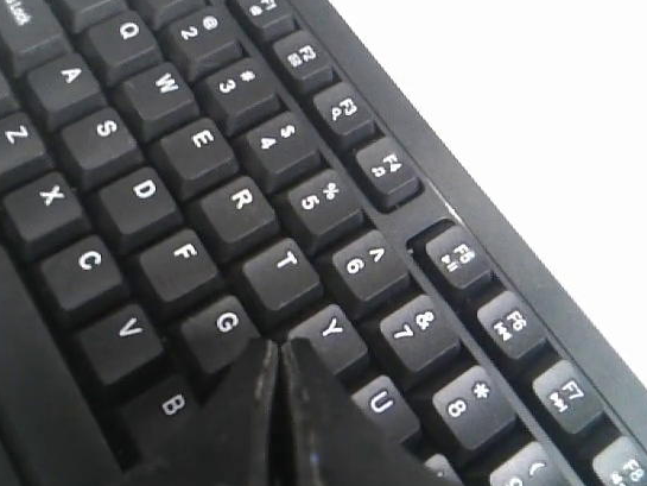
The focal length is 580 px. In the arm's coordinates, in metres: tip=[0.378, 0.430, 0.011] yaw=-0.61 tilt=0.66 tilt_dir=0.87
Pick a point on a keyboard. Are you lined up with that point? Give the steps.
Keyboard: at (481, 370)
Spot straight below the gripper: (276, 413)
Error right in the picture ≈ 0.046 m
Error up in the picture ≈ 0.010 m
Picture right, in the arm's axes = (cos(yaw), sin(yaw)) = (cos(-0.61), sin(-0.61)) = (0.820, -0.573)
Picture up, in the arm's axes = (-sin(yaw), cos(yaw)) = (0.573, 0.820)
Move = error right × picture right + error up × picture up = 0.046 × (0.820, -0.573) + 0.010 × (0.573, 0.820) = (0.043, -0.018) m
New position = tip + move = (0.378, 0.430) + (0.043, -0.018) = (0.421, 0.412) m
Length of the move = √(0.043² + (-0.018)²) = 0.047 m
Lined up (within 0.02 m)? 0.047 ≥ 0.02, so no
